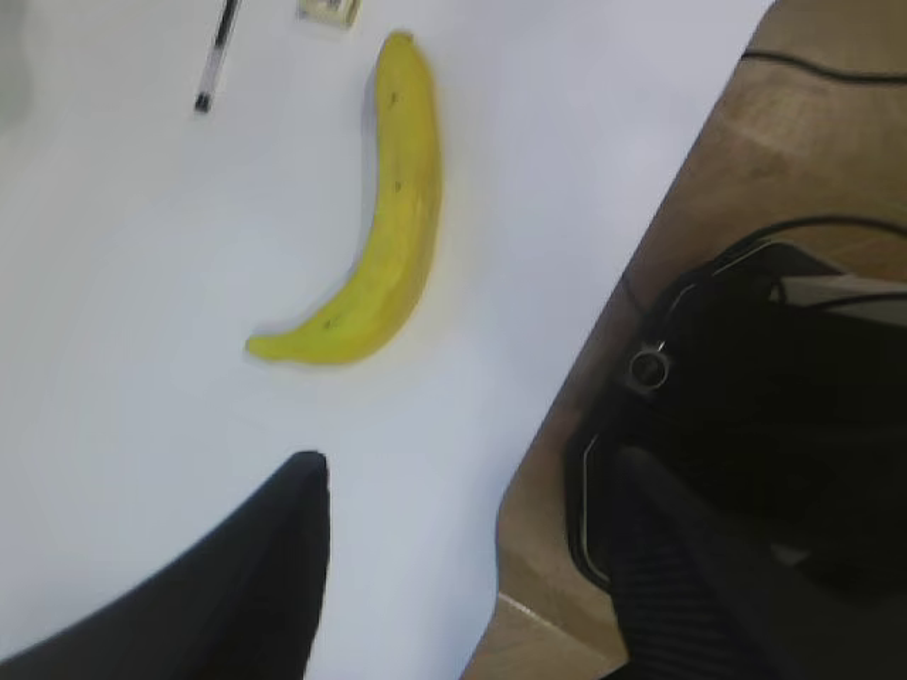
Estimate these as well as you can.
Query: Work out how far left or right the curved yellow banana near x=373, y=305 is from the claw.
Result: left by 0.046 metres
Query: How far should the end effector advance along its axis to be level with the curved yellow banana?
Result: 0.240 metres
